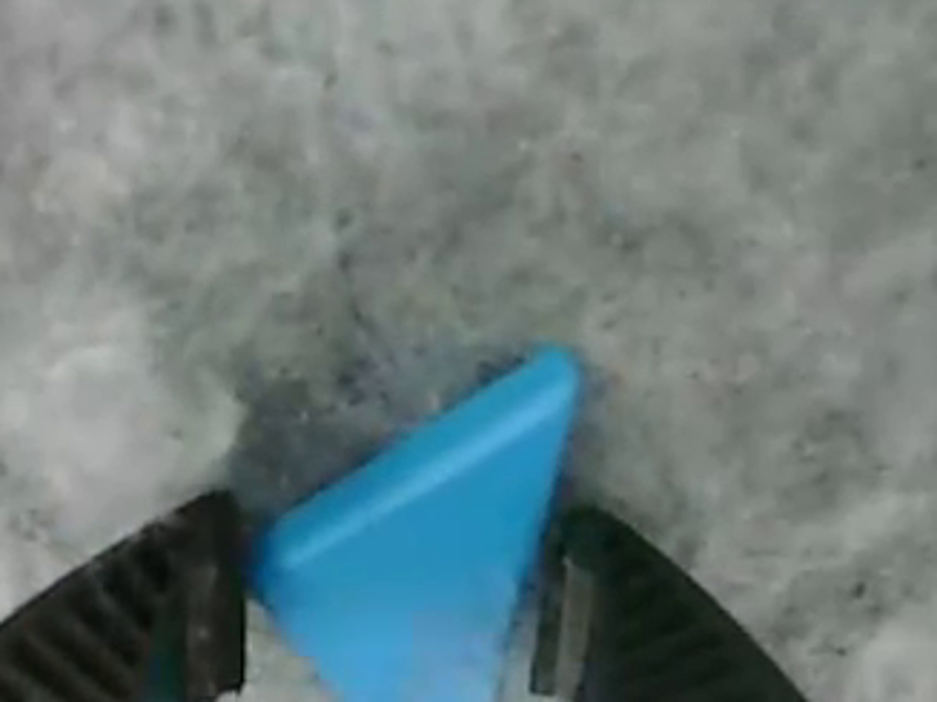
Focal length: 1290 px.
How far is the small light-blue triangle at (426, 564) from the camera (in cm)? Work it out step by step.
Physical size ≈ 2.3 cm
Edge pixels: (272, 523), (524, 590)
Size in pixels = √((524 - 272)² + (590 - 523)²) = 261 px
Distance from the camera = focal length · physical size / size in pixels = 1290 · 2.3 / 261 = 11.4 cm
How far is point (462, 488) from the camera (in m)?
0.11
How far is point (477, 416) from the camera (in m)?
0.11
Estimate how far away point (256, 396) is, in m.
0.11
